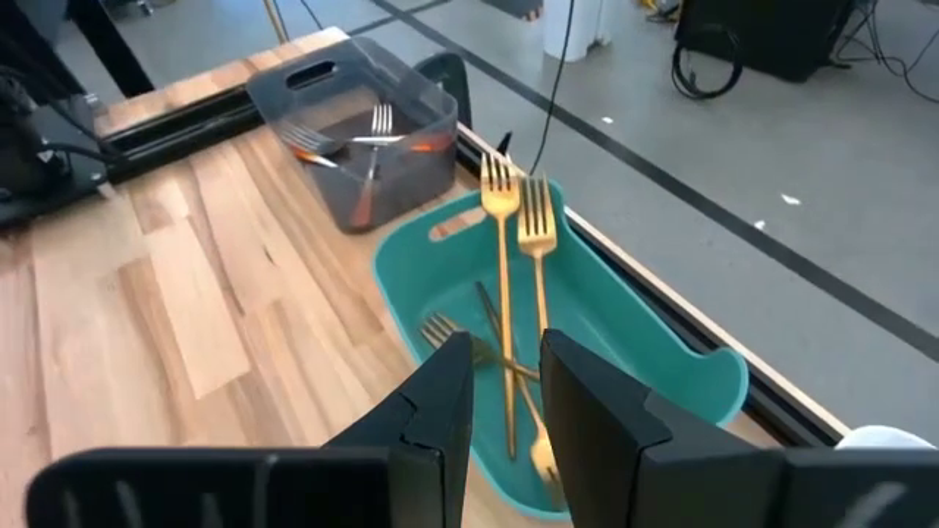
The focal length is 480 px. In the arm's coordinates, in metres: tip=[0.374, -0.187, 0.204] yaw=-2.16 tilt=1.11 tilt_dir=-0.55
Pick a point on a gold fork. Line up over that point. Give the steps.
Gold fork: at (501, 192)
Going straight down, the gripper lands at: (516, 514)
Offset right in the image ~ 0.005 m (measured parallel to the ground, though from here the point appears left of the landing spot)
Offset up in the image ~ 0.203 m
Image right, in the arm's axes = (cos(yaw), sin(yaw)) = (cos(-2.16), sin(-2.16)) = (-0.556, -0.831)
Image up, in the arm's axes = (-sin(yaw), cos(yaw)) = (0.831, -0.556)
Move = offset right * image right + offset up * image up = 0.005 * (-0.556, -0.831) + 0.203 * (0.831, -0.556) = (0.166, -0.117) m
New position = tip + move = (0.374, -0.187) + (0.166, -0.117) = (0.540, -0.304) m
Distance to move = sqrt(0.166**2 + (-0.117)**2) = 0.203 m
Lined up before the move (within 0.02 m)? 0.203 >= 0.02, so no
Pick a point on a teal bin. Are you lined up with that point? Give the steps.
Teal bin: at (429, 270)
Going straight down, the gripper lands at: (516, 514)
Offset right in the image ~ -0.050 m
Offset up in the image ~ 0.169 m
Image right, in the arm's axes = (cos(yaw), sin(yaw)) = (cos(-2.16), sin(-2.16)) = (-0.556, -0.831)
Image up, in the arm's axes = (-sin(yaw), cos(yaw)) = (0.831, -0.556)
Move = offset right * image right + offset up * image up = -0.050 * (-0.556, -0.831) + 0.169 * (0.831, -0.556) = (0.168, -0.052) m
New position = tip + move = (0.374, -0.187) + (0.168, -0.052) = (0.542, -0.239) m
Distance to move = sqrt(0.168**2 + (-0.052)**2) = 0.176 m
Lined up (within 0.02 m)? 0.176 >= 0.02, so no
